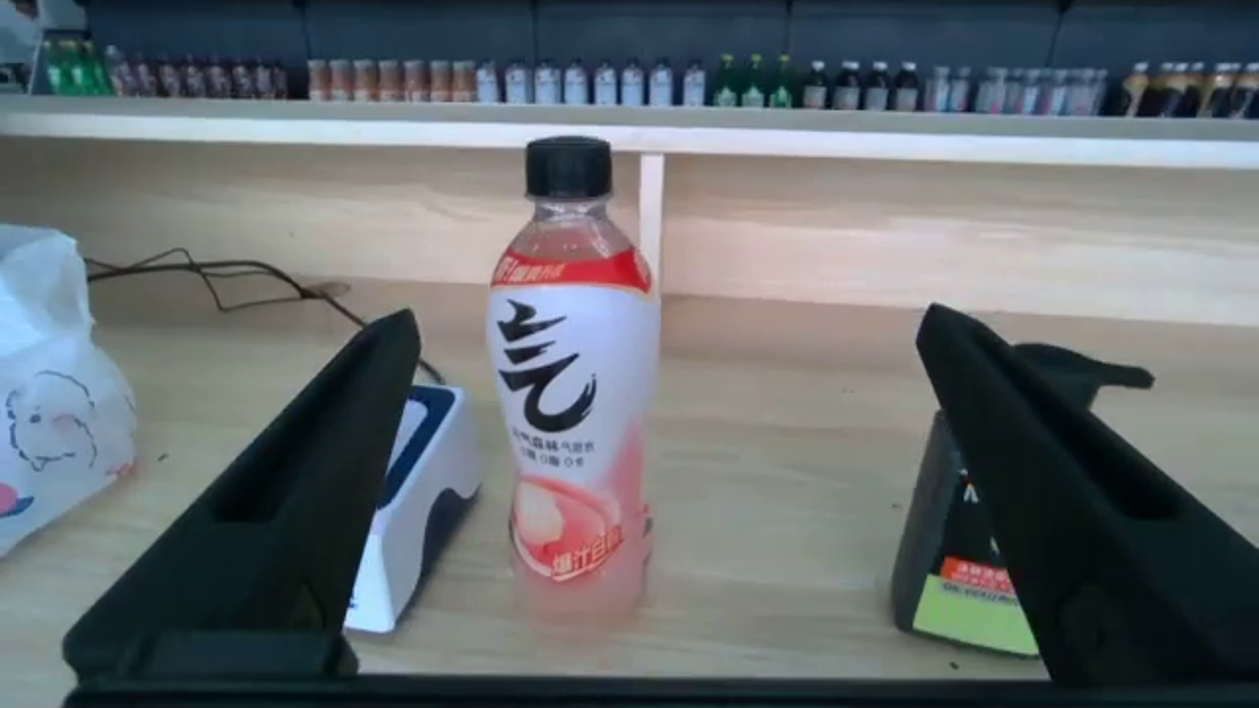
Give three numbers, x, y, z, in inches: the position of the white barcode scanner relative to the camera, with axes x right, y down, z forward.
=> [-3.8, 2.7, 11.6]
Identify the green label and give its position relative to the camera as x, y, z in inches, using the axes x right, y down, z forward.
=> [5.8, 4.4, 10.7]
Please state where the pink drink bottle is relative to the camera as three numbers (x, y, z) in inches, using axes x right, y down, z forward.
=> [-0.7, 0.6, 9.0]
